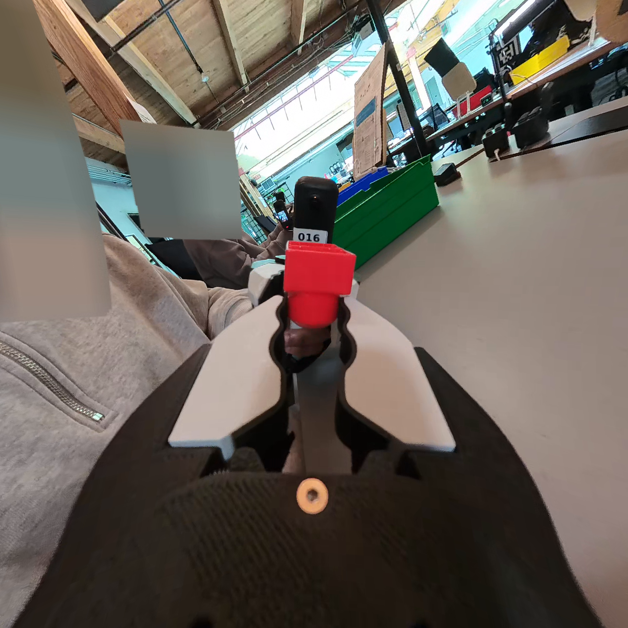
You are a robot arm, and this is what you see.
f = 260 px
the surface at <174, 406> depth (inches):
2.8
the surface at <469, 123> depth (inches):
93.4
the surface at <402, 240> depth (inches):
20.7
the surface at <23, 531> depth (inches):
5.2
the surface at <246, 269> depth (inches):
43.7
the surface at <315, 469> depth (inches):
7.9
